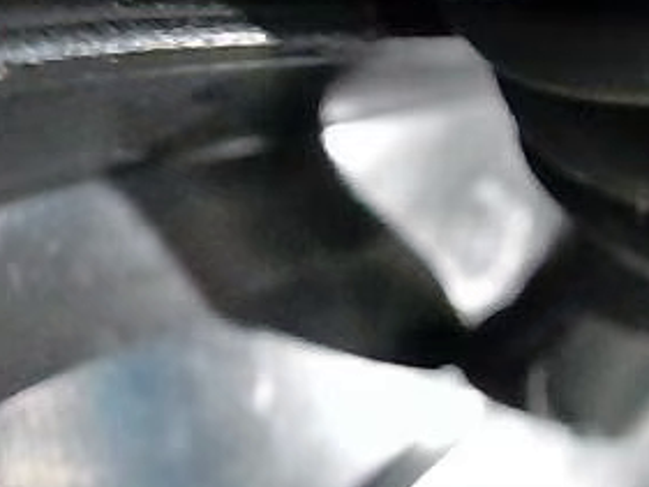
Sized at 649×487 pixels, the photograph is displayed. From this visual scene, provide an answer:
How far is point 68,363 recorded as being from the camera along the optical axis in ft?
0.24

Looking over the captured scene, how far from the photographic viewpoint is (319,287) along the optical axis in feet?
0.32

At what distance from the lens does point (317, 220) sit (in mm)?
96

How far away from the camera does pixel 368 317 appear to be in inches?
4.04

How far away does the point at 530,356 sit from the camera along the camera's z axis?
93mm

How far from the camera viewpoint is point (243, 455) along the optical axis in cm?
9.2

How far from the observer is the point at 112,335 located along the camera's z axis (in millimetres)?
78

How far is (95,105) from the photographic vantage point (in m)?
0.06

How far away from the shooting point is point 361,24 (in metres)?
0.07
